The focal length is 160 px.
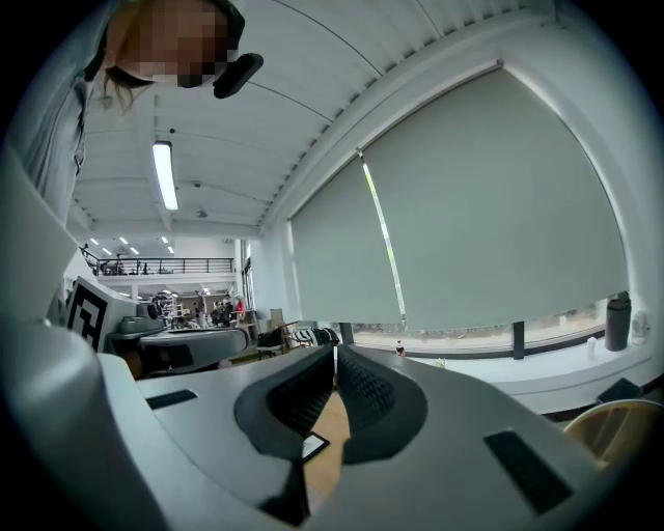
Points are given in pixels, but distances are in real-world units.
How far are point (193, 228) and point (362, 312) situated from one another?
3778 millimetres

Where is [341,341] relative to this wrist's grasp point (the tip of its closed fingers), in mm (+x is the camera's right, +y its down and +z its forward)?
(106, 971, 1893)

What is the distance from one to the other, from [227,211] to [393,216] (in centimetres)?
316.5

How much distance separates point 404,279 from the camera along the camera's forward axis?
1309 mm

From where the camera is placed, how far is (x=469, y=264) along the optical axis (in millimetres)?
913

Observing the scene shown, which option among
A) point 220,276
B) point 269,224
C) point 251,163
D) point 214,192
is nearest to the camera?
point 251,163

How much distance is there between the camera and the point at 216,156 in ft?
5.094

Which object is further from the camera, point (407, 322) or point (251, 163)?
point (251, 163)

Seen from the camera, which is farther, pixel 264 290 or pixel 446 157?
pixel 264 290

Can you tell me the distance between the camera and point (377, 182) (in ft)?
4.935

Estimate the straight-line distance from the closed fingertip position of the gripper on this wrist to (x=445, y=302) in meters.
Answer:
1.283

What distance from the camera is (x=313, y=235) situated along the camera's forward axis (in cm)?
236.8

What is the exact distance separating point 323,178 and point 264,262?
96.40 inches

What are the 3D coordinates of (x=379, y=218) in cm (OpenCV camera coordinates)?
(44.8, -48.2, 150.0)

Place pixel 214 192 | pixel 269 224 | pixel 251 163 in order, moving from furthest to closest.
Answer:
pixel 269 224 → pixel 214 192 → pixel 251 163

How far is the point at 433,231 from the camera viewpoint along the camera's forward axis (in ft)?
3.660

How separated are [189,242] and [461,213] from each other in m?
8.242

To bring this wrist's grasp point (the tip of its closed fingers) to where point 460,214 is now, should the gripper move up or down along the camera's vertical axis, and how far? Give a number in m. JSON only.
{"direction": "up", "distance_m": 0.442}

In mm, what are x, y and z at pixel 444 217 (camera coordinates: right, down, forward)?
(855, -382, 1041)

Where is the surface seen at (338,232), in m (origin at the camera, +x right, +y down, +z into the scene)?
(0.053, -0.424, 1.947)

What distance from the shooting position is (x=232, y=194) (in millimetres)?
2385

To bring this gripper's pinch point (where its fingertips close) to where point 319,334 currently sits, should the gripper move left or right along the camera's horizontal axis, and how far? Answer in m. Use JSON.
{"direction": "left", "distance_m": 0.166}

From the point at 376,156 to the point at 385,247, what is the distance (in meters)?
1.045

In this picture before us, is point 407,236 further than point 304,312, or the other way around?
point 304,312

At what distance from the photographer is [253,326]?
3423mm

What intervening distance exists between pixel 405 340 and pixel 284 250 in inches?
95.94

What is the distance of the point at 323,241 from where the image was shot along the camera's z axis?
86.31 inches
